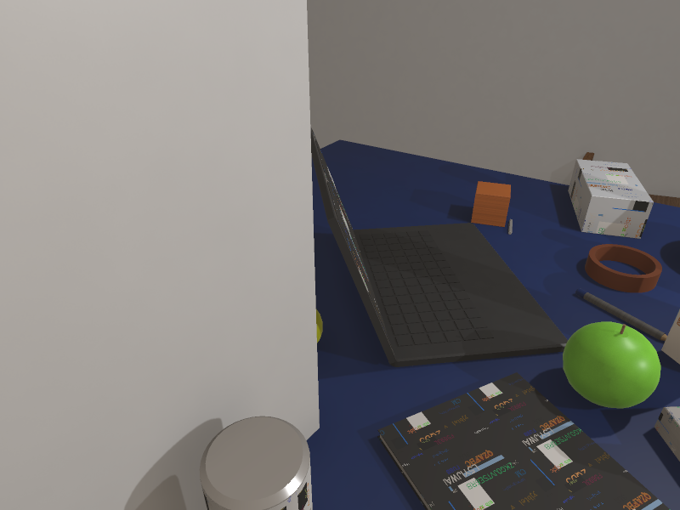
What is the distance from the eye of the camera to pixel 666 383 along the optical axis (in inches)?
19.99

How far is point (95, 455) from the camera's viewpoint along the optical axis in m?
0.264

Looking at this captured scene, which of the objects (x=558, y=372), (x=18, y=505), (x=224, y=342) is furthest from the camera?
(x=558, y=372)

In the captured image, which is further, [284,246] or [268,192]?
[284,246]

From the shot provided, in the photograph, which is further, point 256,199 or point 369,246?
point 369,246

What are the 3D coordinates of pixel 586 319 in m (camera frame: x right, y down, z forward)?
(0.305, 0.080, 0.601)

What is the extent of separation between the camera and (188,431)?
0.316 metres

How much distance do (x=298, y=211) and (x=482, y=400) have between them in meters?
0.280

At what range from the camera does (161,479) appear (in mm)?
311

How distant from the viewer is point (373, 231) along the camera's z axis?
774 millimetres

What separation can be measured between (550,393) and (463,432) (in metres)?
0.117

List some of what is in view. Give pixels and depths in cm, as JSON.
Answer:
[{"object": "pen", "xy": [621, 314], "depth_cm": 59.6}, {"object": "cube", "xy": [491, 204], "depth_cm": 80.0}, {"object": "laptop", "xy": [437, 289], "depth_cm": 63.4}]

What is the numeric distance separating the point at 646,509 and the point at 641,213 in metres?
0.517

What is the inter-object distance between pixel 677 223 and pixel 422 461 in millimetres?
693

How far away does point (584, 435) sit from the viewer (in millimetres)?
439

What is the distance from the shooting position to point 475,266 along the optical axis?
684 millimetres

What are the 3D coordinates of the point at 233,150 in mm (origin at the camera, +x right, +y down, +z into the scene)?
(-59, -58, 269)

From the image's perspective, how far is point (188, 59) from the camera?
23.0 cm
